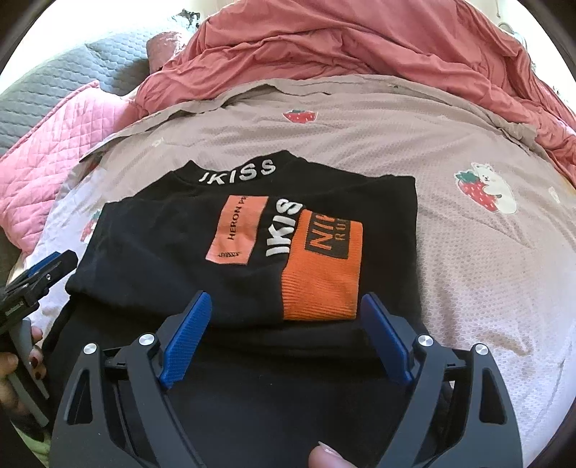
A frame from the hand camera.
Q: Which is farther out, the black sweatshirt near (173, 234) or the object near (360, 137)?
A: object near (360, 137)
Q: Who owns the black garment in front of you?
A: I can't tell who owns it from the photo.
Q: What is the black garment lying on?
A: It is lying on a pale sheet with a strawberry print.
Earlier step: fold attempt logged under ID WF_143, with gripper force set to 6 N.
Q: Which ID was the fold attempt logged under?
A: WF_143
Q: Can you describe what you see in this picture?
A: A black garment with orange patches and white lettering lies partly folded on a bed with a pale strawberry-print sheet, with a pink cover behind it and my black and blue gripper in front.
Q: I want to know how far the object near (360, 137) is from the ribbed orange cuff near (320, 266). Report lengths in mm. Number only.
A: 215
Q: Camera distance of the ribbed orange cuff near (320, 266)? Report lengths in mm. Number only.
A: 149
